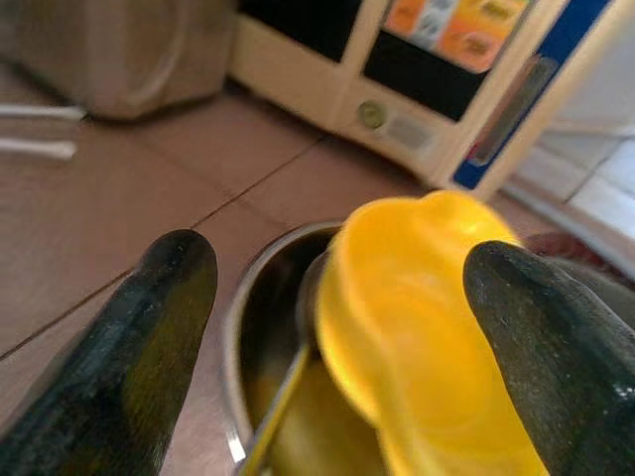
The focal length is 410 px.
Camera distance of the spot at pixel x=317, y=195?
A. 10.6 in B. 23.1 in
A
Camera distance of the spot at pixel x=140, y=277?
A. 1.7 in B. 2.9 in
B
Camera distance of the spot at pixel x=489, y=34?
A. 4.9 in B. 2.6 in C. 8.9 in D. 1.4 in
C
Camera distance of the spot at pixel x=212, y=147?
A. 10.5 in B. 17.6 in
A
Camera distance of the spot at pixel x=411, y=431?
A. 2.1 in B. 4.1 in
B
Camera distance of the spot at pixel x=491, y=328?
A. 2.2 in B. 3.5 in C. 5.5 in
B
